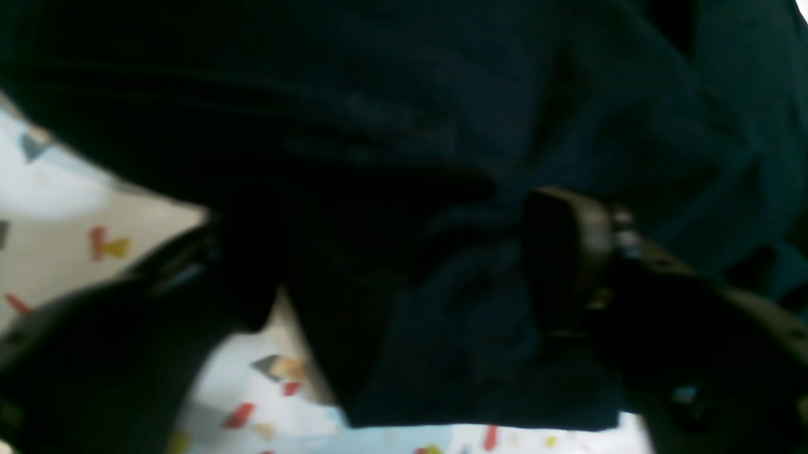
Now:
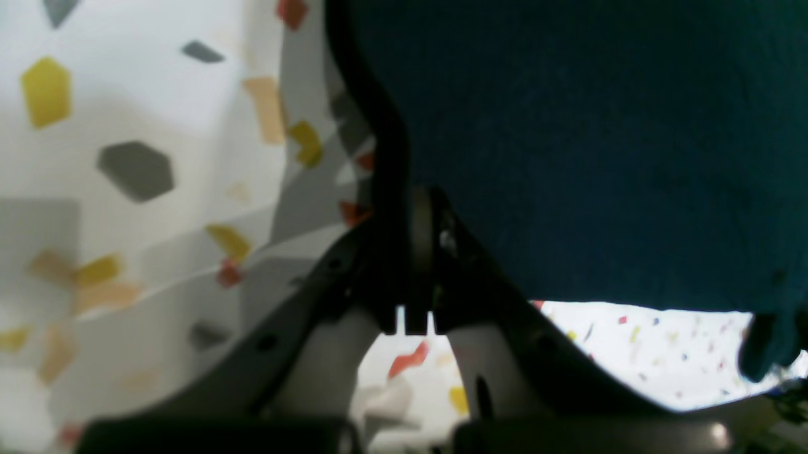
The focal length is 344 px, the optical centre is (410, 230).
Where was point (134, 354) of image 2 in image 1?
out of view
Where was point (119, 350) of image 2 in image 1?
out of view
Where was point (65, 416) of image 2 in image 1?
out of view
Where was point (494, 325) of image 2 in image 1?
on the gripper
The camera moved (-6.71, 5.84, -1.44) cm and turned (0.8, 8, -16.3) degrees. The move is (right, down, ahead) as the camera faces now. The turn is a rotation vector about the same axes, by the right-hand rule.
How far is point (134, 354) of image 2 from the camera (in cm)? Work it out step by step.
Same point in image 1: out of view, so can't triangulate
Estimated depth ≈ 8.8 cm
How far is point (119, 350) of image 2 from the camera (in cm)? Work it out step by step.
Same point in image 1: out of view, so can't triangulate
Estimated depth ≈ 8.7 cm
